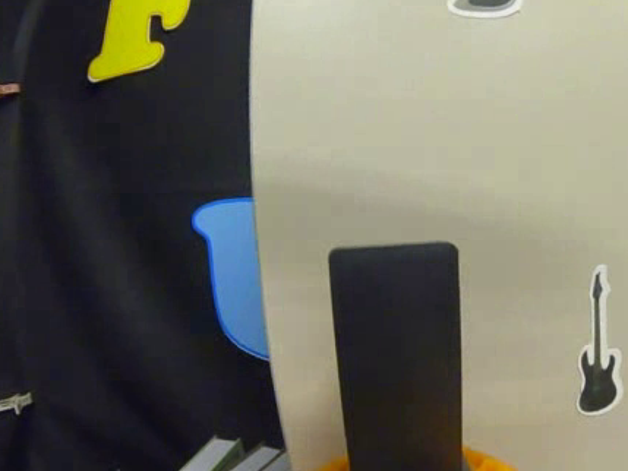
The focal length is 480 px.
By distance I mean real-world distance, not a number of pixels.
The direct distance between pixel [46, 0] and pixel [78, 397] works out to 40.8 inches.
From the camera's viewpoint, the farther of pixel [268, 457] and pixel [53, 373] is pixel [53, 373].
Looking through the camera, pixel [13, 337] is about 34.4 inches away.
